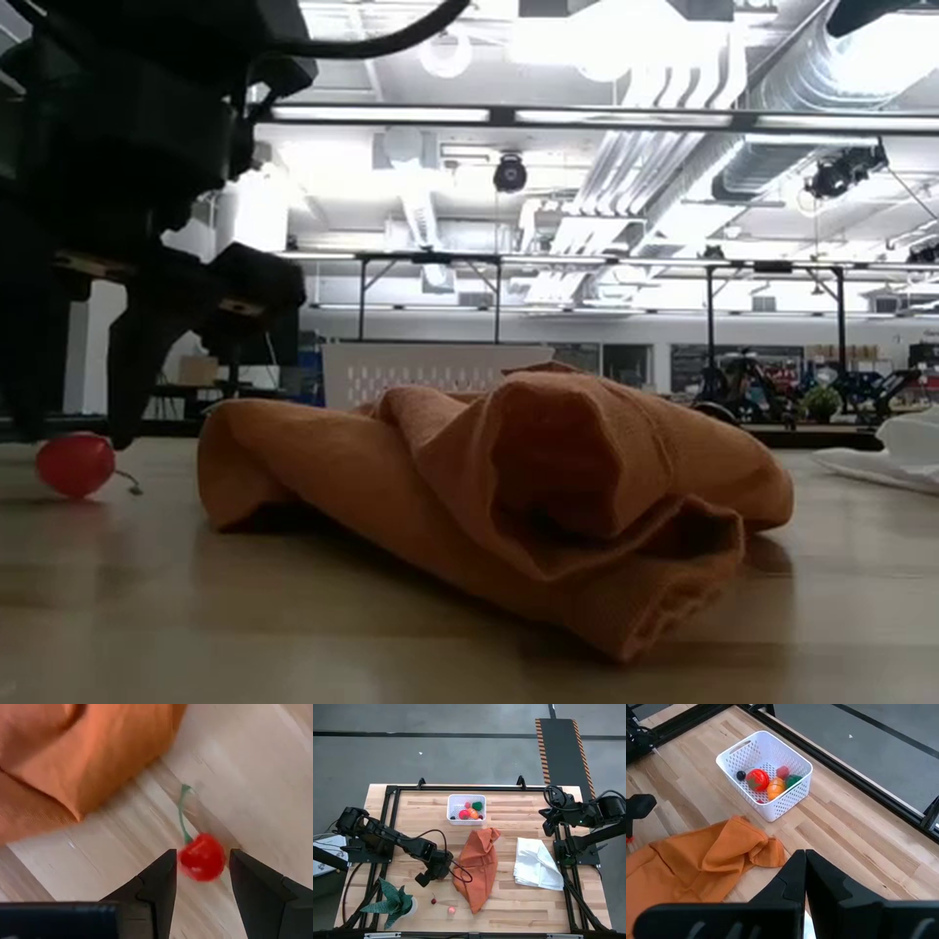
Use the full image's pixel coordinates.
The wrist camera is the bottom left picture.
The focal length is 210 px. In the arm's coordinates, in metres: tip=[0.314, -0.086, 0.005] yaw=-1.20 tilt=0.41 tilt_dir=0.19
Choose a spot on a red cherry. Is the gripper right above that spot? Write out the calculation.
Red cherry: at (201, 857)
Going straight down, the gripper lands at: (207, 859)
Gap right in the image ≈ -0.003 m
Gap up in the image ≈ 0.001 m
Image right, in the arm's axes = (cos(yaw), sin(yaw)) = (cos(-1.20), sin(-1.20)) = (0.362, -0.932)
Image up, in the arm's axes = (-sin(yaw), cos(yaw)) = (0.932, 0.362)
Move = gap right × image right + gap up × image up = -0.003 × (0.362, -0.932) + 0.001 × (0.932, 0.362) = (0.000, 0.003) m
New position = tip + move = (0.314, -0.086) + (0.000, 0.003) = (0.314, -0.083) m
Length of the move = √(0.000² + 0.003²) = 0.003 m
Lined up (within 0.02 m)? 0.003 < 0.02, so yes
